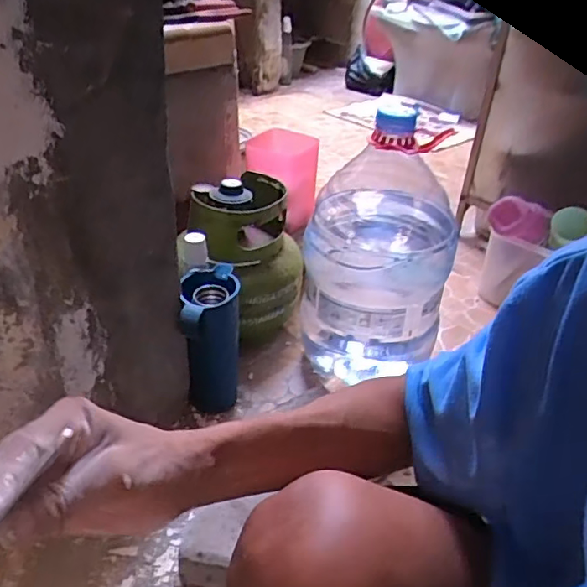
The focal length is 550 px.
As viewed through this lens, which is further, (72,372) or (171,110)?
(171,110)

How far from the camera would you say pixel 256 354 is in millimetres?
1042

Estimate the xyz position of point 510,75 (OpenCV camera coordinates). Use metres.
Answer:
(0.468, -0.472, 1.199)

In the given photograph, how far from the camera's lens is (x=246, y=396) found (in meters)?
0.961

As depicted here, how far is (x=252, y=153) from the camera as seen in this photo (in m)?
1.120

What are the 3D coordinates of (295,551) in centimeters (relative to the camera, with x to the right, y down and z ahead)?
(0.1, 14.2, 30.6)

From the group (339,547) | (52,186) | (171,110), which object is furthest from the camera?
(171,110)

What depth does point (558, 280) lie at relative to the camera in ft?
0.969

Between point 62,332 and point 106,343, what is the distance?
2.61 inches

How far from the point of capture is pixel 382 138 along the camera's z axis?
0.786 meters

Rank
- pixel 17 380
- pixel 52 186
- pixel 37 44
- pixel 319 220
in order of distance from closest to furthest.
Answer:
pixel 37 44
pixel 52 186
pixel 17 380
pixel 319 220

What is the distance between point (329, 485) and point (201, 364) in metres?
0.534

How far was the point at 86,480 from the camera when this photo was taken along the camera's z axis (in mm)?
280

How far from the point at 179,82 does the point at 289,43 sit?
5.539 feet

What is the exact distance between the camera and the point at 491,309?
123.1 cm

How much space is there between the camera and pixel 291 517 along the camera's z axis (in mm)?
322

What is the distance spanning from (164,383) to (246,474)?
47.4 centimetres

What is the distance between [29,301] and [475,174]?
108.1 cm

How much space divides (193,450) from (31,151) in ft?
1.227

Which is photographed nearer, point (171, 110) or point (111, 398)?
point (111, 398)

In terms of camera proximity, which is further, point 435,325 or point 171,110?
point 171,110

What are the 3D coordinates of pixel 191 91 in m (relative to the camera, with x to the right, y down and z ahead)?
(-0.194, -0.384, 1.056)

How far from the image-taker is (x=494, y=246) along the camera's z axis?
1.190 metres
